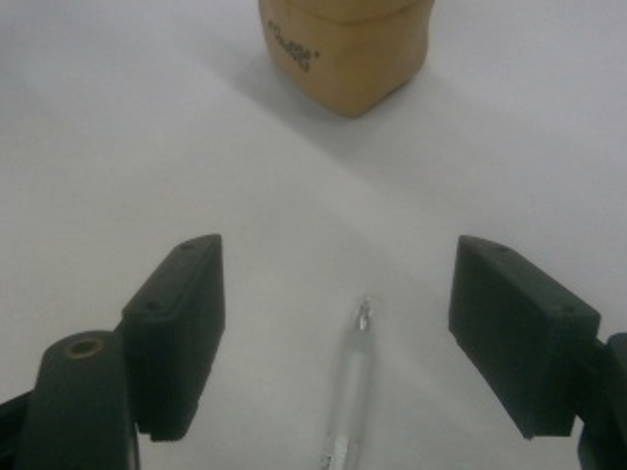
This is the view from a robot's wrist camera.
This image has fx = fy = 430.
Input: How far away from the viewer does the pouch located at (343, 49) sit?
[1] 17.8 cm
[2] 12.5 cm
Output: 1
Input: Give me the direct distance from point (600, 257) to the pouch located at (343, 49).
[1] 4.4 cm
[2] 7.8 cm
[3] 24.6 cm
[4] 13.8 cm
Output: 4
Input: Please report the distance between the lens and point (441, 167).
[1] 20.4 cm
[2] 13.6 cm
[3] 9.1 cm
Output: 1
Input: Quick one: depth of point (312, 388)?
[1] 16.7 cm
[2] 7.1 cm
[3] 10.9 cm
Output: 1
